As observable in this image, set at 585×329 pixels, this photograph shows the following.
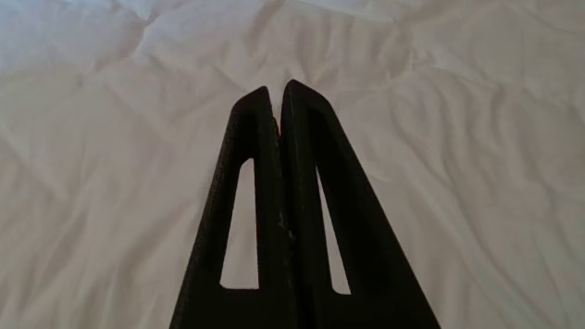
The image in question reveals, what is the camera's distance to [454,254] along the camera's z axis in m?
0.474

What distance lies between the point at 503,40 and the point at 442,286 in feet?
1.077

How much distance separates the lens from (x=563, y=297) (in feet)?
1.509

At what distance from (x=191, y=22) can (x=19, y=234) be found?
1.045ft

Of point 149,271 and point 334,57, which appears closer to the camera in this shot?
point 149,271

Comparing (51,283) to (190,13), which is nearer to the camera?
(51,283)

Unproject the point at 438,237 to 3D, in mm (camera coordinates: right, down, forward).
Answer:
(111, 56, 482)

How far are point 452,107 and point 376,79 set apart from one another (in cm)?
8.0

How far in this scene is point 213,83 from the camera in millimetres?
593

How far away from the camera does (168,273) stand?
447 mm

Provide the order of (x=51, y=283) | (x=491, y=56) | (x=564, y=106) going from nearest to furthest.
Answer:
(x=51, y=283), (x=564, y=106), (x=491, y=56)

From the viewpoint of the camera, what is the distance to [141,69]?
60.3 cm

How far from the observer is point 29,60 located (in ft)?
1.978

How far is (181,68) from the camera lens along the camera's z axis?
609 millimetres

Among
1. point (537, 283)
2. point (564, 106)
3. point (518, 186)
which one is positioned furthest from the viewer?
point (564, 106)

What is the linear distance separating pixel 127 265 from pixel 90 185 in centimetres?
8.7

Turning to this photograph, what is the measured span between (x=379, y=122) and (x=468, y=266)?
159 millimetres

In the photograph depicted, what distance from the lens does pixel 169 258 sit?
0.453m

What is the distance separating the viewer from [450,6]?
709 mm

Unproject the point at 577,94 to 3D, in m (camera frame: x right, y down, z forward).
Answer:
(0.276, -0.070, 0.612)

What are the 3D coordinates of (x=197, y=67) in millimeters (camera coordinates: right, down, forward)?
(-100, -102, 610)

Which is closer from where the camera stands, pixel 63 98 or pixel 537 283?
pixel 537 283

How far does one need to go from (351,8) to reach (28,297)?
47.2 centimetres
